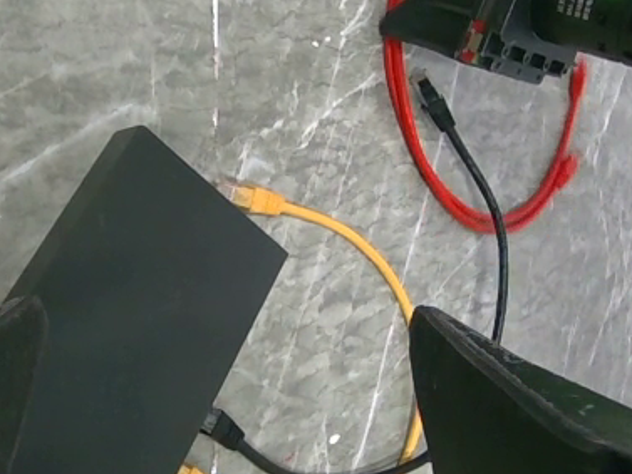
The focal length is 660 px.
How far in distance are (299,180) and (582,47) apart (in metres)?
0.152

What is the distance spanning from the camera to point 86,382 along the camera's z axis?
252mm

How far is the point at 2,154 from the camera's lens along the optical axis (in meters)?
0.252

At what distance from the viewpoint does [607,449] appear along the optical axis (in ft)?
0.241

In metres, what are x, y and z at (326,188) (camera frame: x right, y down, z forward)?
(0.005, -0.028, 0.379)

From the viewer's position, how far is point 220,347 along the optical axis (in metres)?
0.297

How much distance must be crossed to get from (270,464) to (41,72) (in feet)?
0.739

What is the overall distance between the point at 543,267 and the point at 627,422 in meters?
0.486

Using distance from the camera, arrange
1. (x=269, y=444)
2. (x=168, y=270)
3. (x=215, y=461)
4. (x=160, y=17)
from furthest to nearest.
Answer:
(x=269, y=444)
(x=215, y=461)
(x=160, y=17)
(x=168, y=270)

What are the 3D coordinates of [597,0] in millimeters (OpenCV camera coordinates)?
(122, -103, 298)

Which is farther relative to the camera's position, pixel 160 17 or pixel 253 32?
pixel 253 32

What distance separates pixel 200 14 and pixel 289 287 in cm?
14.9

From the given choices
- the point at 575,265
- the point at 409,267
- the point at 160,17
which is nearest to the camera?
the point at 160,17

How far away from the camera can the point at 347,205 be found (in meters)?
0.391

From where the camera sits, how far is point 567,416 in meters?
0.088

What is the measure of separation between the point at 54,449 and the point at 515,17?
0.920 ft

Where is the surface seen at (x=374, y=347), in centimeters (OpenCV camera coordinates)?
(3.5, 6.8, 40.7)

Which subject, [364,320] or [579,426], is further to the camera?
[364,320]

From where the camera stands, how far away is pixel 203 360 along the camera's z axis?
0.290 meters

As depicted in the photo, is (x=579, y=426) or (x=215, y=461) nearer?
(x=579, y=426)

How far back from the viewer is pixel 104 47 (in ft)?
0.928

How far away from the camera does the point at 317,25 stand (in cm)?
37.4

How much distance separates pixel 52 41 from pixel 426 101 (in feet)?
0.815
